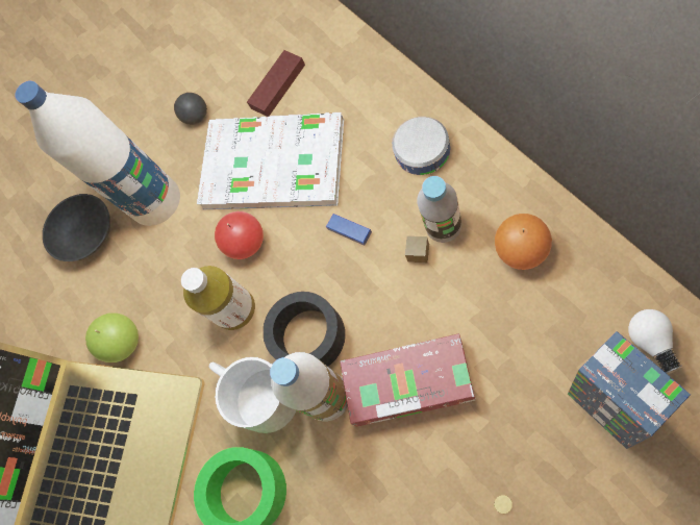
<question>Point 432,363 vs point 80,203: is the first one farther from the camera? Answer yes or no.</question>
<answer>No.</answer>
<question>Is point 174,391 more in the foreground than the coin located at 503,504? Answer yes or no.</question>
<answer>No.</answer>
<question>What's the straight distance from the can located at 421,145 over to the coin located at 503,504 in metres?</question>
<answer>0.508</answer>
